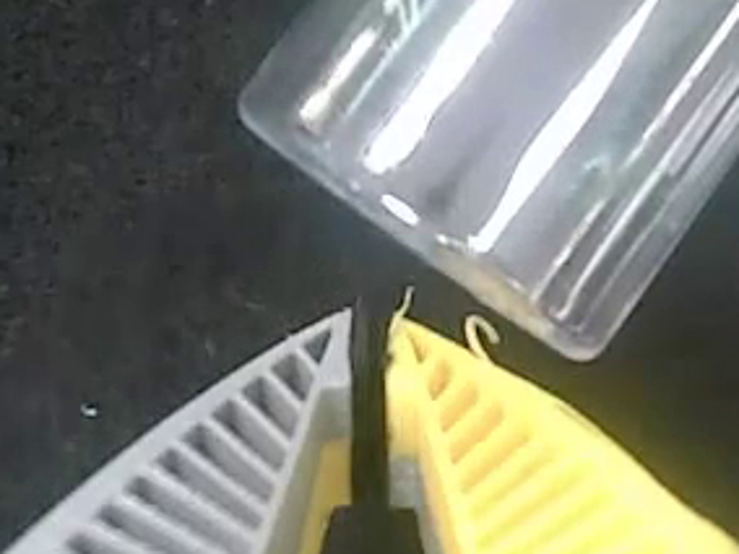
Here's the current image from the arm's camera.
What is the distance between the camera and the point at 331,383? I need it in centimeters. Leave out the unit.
12.1
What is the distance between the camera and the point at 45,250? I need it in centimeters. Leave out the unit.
13.9
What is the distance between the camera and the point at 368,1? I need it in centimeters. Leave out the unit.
13.1
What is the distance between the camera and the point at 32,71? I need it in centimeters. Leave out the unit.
13.9
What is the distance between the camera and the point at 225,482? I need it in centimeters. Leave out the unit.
10.8
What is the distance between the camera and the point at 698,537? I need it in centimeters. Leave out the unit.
9.6
